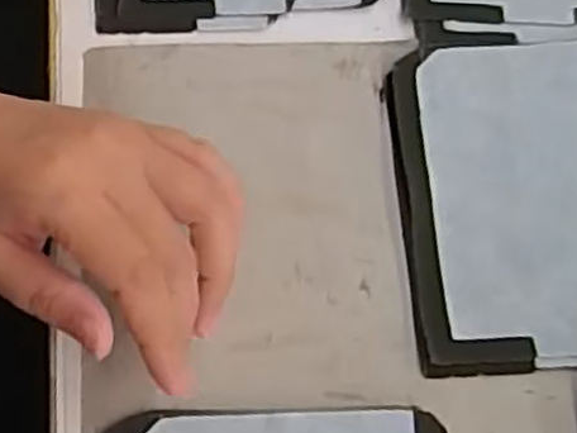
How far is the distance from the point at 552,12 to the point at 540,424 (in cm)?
18.0

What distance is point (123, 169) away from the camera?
11.71 inches

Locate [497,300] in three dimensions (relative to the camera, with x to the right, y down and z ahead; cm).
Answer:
(8.4, 3.4, 36.5)

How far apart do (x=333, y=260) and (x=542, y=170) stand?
0.096 metres

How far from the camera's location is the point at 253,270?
359 mm

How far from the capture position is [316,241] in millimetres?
368

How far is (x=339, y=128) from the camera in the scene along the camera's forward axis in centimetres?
38.3

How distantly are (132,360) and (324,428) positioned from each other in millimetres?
80

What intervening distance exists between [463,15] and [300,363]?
173 mm

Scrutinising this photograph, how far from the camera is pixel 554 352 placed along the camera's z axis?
1.185ft

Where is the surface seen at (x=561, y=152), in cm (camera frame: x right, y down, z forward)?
(11.4, -2.7, 38.2)

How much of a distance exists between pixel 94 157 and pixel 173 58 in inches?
4.20

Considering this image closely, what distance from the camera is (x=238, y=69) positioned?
0.385m

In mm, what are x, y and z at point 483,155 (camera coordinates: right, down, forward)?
(82, -26, 380)

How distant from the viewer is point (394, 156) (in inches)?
15.08

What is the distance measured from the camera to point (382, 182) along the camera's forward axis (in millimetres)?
380

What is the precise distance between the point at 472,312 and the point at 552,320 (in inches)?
1.25

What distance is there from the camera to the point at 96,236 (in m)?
0.283
